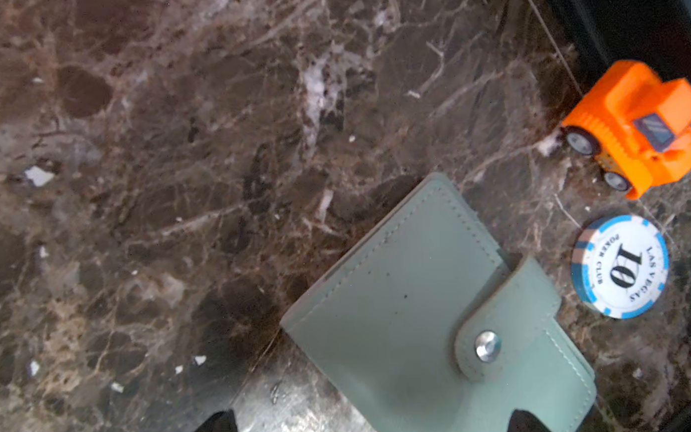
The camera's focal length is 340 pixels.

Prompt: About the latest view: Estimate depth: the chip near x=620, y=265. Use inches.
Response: 5.1 in

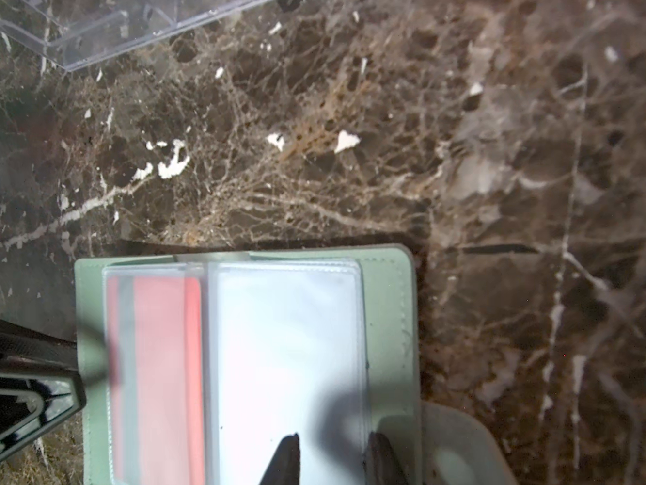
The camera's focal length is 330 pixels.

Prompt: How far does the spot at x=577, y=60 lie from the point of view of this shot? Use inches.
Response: 3.0 in

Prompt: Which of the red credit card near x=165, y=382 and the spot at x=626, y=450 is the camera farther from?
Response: the red credit card near x=165, y=382

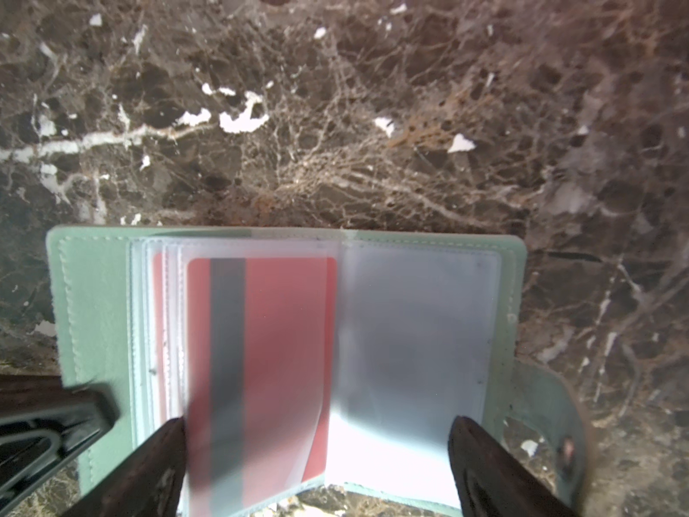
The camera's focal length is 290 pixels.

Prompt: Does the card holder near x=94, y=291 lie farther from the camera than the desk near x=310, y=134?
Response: no

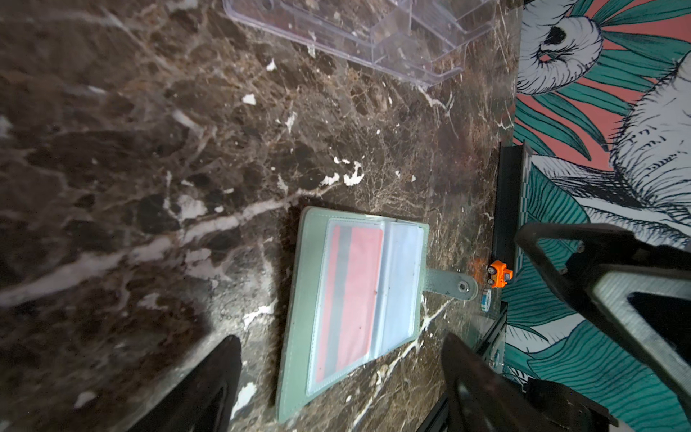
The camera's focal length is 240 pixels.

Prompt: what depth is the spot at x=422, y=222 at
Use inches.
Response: 9.0 in

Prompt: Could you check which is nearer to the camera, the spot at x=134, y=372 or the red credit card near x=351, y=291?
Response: the spot at x=134, y=372

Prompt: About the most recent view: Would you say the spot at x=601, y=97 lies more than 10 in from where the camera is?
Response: yes

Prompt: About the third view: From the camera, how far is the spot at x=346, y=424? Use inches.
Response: 4.5 in

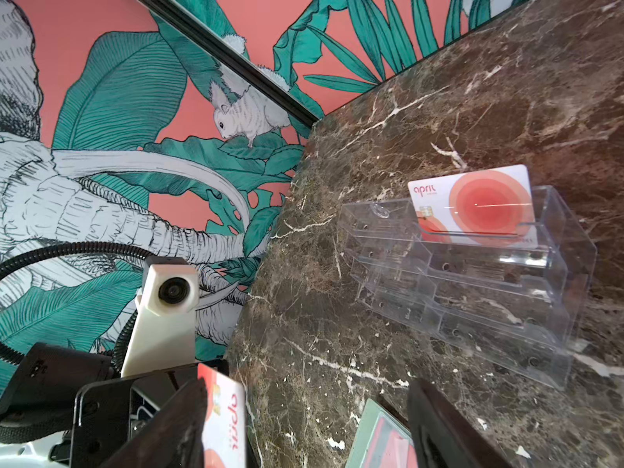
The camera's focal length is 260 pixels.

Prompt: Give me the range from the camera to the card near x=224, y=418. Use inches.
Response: 4.2 in

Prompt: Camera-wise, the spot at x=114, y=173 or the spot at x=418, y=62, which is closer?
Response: the spot at x=418, y=62

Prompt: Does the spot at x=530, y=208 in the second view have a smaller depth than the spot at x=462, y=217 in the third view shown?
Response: yes

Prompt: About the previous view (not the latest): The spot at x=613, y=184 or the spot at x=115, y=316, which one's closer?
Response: the spot at x=115, y=316

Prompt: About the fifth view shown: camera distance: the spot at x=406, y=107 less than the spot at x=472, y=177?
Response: no

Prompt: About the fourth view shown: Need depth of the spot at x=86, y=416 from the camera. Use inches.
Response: 3.1 in

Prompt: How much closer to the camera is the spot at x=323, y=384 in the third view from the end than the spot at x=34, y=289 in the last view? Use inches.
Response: 17.0 in

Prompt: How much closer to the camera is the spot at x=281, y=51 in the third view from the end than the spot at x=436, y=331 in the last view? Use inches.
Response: 6.3 in

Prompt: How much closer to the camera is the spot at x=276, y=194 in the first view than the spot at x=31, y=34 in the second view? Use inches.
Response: 3.7 in

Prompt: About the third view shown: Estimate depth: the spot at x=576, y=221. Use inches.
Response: 4.3 in

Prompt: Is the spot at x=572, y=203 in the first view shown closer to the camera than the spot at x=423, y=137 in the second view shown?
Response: no

